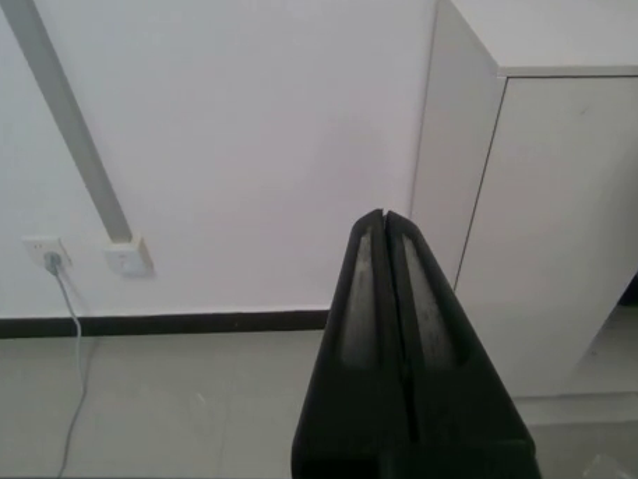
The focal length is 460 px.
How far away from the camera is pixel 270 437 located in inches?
39.51

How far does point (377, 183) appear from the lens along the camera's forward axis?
34.55 inches

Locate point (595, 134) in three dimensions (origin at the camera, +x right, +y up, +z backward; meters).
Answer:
(0.288, 0.109, -0.461)

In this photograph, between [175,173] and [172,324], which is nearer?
[175,173]

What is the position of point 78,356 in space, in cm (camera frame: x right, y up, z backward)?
(-59.2, -29.0, -116.4)

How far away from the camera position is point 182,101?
770mm

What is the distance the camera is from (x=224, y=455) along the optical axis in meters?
0.981

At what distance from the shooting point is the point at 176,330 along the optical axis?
3.882 feet

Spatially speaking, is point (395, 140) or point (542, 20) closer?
point (542, 20)

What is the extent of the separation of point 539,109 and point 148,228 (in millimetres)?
777

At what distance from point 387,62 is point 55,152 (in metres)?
0.599

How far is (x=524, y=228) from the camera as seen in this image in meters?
0.549

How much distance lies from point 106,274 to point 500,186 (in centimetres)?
88.7

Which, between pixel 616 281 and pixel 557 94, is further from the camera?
pixel 616 281

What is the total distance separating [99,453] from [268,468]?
0.367 meters

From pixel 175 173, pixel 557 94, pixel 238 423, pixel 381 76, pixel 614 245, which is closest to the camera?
pixel 557 94

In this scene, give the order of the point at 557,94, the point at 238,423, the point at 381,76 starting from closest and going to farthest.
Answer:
the point at 557,94
the point at 381,76
the point at 238,423

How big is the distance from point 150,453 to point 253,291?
0.406m

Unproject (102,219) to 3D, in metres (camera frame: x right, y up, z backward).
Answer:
(-0.418, 0.038, -0.916)

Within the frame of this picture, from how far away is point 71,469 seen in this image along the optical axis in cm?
94.5

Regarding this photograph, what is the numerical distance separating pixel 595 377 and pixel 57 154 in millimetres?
1130

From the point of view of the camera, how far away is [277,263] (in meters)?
1.032

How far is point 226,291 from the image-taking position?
109.7cm
